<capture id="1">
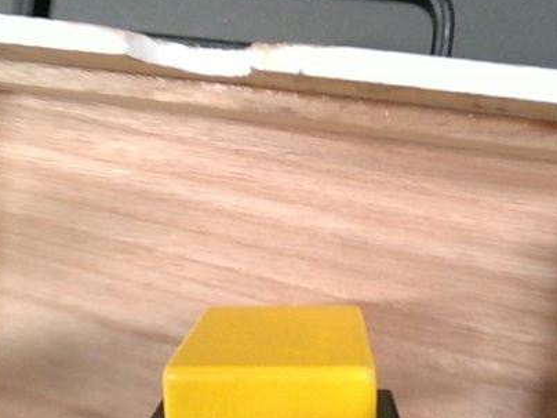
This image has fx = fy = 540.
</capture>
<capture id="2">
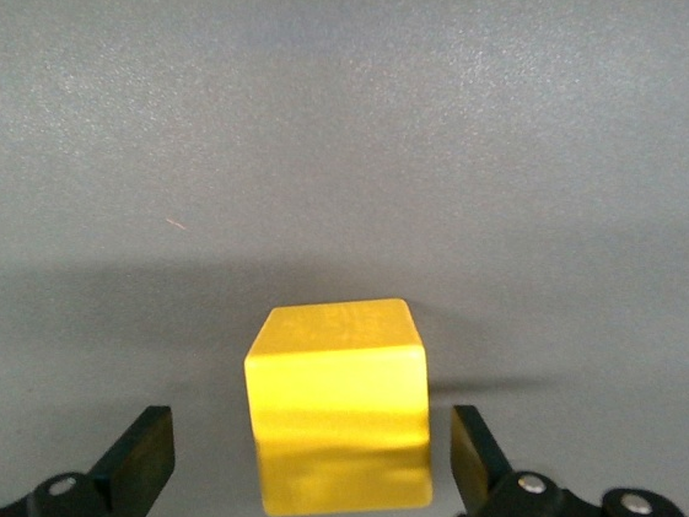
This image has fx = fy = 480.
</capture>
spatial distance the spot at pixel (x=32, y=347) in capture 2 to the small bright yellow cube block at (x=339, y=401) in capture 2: 13.3 cm
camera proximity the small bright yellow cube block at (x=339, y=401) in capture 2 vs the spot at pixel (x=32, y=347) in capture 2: The small bright yellow cube block at (x=339, y=401) in capture 2
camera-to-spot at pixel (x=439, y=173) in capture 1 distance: 21.0 cm
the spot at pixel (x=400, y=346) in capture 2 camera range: 12.7 cm
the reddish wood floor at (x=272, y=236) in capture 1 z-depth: 22.7 cm
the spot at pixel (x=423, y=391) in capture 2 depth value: 12.6 cm
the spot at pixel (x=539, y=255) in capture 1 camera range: 20.4 cm
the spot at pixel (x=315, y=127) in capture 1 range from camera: 21.0 cm
